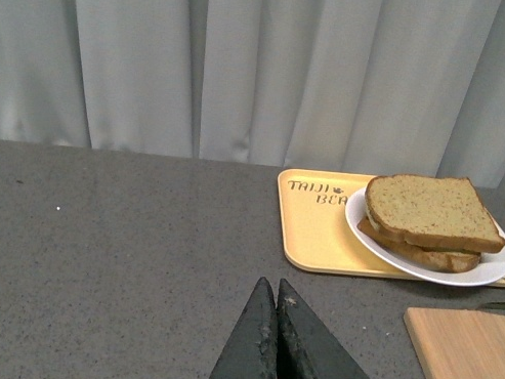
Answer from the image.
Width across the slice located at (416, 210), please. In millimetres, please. Approx. 148mm.
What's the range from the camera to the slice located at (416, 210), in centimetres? Approx. 48.1cm.
